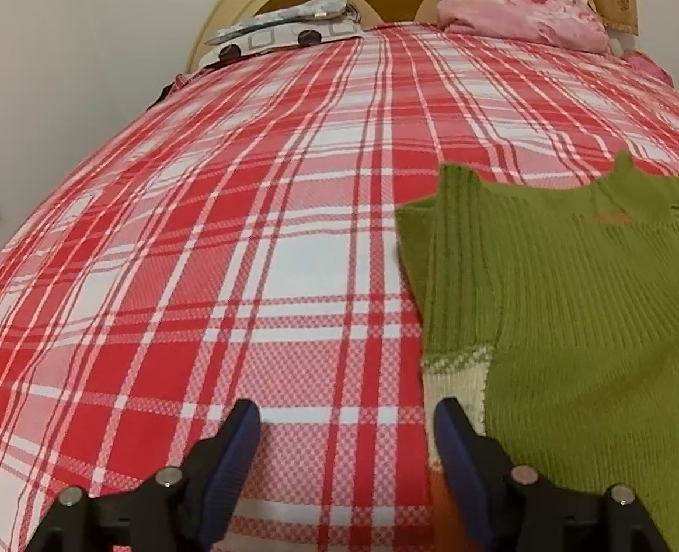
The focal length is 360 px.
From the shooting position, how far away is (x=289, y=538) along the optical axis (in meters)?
0.09

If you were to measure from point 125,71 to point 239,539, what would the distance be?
202.3 centimetres

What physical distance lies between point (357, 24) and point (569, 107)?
1.02 m

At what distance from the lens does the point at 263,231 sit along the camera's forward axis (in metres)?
0.21

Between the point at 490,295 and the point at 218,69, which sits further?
the point at 218,69

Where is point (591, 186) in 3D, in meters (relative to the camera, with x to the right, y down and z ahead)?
(0.161, -0.063, 0.184)

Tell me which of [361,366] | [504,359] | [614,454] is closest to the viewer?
[614,454]

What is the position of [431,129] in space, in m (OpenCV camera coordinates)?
(0.080, -0.131, 0.291)

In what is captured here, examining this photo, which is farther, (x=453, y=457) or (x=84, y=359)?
(x=84, y=359)

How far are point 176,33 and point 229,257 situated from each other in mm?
1700

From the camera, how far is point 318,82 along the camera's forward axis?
1.689 feet

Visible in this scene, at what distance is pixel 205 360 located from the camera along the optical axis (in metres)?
0.15

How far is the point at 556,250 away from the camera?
14.1 centimetres

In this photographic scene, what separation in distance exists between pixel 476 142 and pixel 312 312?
0.20 metres

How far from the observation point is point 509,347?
0.381ft

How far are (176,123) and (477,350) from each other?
0.60 m

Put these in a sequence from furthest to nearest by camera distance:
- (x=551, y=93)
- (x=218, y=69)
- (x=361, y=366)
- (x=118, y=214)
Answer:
(x=218, y=69) > (x=551, y=93) > (x=118, y=214) > (x=361, y=366)

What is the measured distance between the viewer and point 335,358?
0.14 metres

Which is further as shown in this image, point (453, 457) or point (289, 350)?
point (289, 350)

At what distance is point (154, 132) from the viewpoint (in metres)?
0.54

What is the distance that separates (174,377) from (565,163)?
0.973 feet

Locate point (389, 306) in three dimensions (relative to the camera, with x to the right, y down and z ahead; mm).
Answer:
(22, 13, 157)

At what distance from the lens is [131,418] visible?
5.32 inches
